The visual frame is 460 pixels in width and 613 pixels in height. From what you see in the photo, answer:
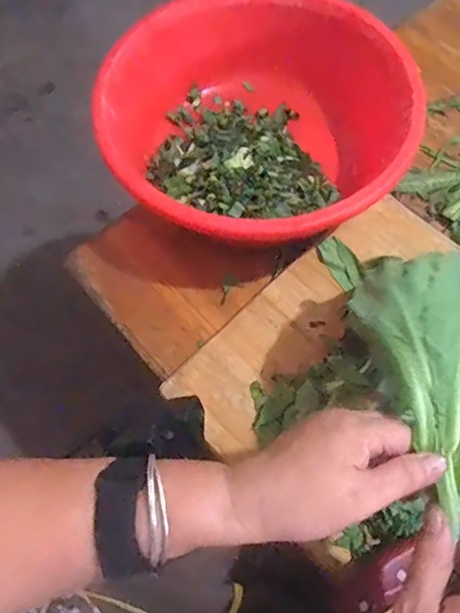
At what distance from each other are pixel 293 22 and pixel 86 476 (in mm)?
503

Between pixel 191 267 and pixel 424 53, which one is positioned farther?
pixel 424 53

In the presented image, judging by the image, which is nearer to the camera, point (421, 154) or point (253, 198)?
point (253, 198)

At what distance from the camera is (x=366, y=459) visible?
11.12 inches

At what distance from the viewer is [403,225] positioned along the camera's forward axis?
1.644ft

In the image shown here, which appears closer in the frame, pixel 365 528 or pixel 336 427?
pixel 336 427

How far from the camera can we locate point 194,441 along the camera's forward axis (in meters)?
0.329

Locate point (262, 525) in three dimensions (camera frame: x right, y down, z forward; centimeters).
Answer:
(1.7, 11.5, 27.4)

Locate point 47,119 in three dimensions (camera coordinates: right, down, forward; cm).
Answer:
(-41.1, -42.1, 116.2)

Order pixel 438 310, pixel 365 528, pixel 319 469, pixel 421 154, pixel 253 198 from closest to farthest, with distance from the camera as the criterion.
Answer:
1. pixel 319 469
2. pixel 438 310
3. pixel 365 528
4. pixel 253 198
5. pixel 421 154

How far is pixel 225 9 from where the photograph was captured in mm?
530

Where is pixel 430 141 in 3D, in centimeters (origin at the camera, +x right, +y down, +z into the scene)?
(22.0, -18.0, 55.7)

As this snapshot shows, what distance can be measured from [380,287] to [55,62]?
1670 mm

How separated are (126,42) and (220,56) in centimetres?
11.4

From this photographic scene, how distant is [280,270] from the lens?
0.497 metres

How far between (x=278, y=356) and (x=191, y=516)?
205mm

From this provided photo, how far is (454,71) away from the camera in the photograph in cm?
58.9

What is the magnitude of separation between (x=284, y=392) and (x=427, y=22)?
489mm

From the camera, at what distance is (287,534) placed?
0.271m

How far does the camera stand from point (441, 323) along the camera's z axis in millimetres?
323

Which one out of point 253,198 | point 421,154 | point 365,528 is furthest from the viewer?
point 421,154

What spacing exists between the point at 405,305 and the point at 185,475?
174mm

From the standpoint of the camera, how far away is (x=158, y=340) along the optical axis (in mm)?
487
